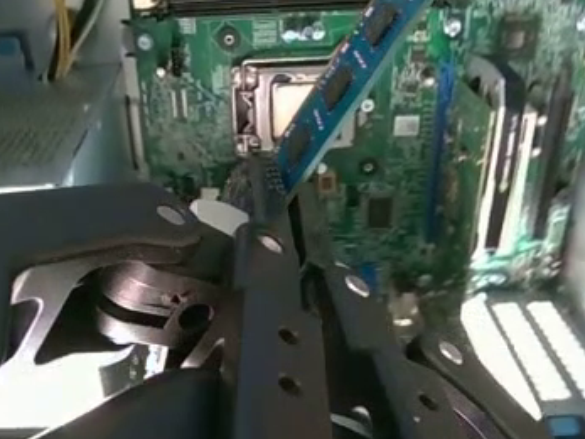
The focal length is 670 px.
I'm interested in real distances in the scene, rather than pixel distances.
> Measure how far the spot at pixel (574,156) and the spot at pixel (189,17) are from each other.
Looks like 0.225 m.
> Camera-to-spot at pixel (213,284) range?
Close to 0.119 m.
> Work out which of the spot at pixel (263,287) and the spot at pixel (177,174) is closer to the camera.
The spot at pixel (263,287), it seems.
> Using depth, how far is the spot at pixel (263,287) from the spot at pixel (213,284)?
Roughly 0.015 m in a straight line.
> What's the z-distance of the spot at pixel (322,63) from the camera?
I'd say 0.350 m.
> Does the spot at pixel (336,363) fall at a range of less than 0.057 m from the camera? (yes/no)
no
